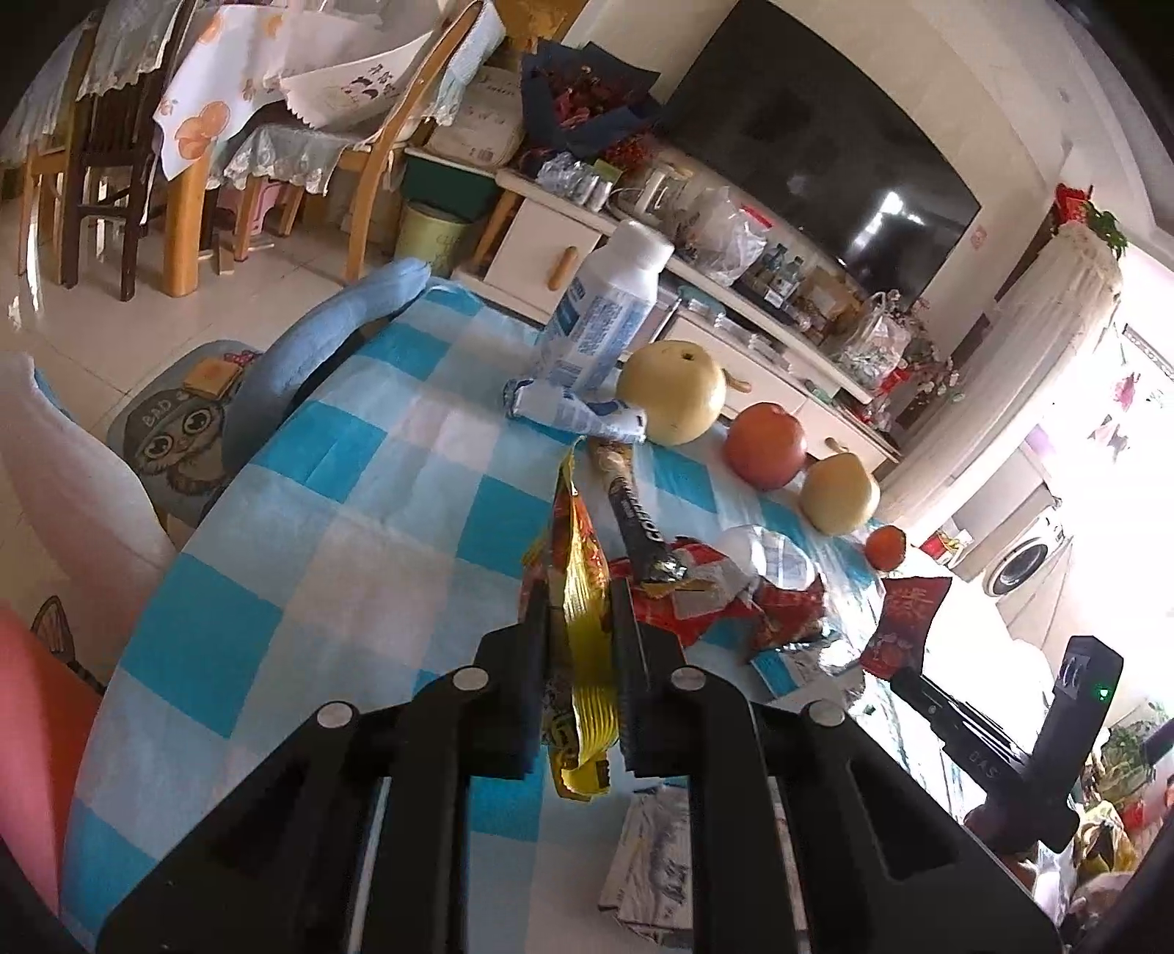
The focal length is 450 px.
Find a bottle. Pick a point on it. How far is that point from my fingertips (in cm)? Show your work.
Where the fingertips would meet: pixel (579, 596), depth ≈ 13.1 cm
Bottle: pixel (609, 296), depth ≈ 26.8 cm
Ahead = object depth - fingertip depth = 26.8 - 13.1 = 13.7 cm
Right of the fingertips ≈ 1.8 cm
Down from the fingertips ≈ -15.0 cm
Distance = √(ahead² + right² + down²) = √(13.7² + 1.8² + (-15.0)²) = 20.4 cm
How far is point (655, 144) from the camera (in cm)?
113.5
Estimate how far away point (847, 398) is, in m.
1.480
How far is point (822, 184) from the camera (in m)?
1.131
